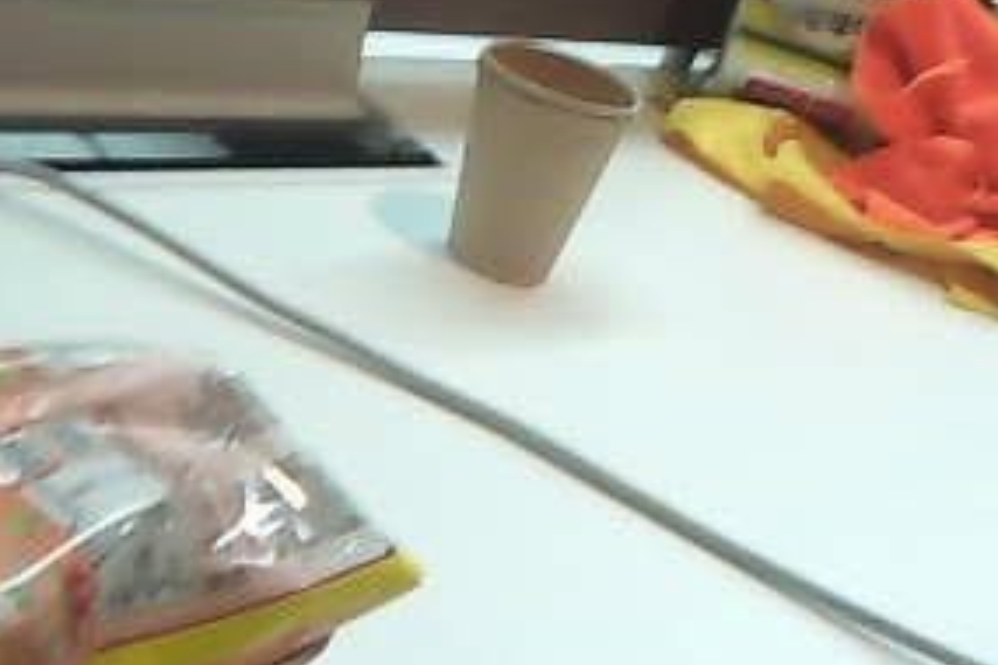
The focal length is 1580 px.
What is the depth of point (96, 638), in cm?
35.0
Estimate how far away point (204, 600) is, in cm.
37.0
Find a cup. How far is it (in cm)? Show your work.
Position in the image: (555, 117)
Edges: (469, 262), (572, 56)
Span in the image = √((572 − 469)² + (262 − 56)²) = 230 px
Real span ≈ 11.1 cm
Distance from the camera = focal length × real span ÷ span in the image = 1580 × 11.1 ÷ 230 = 76.3 cm
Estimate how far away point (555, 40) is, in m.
1.039
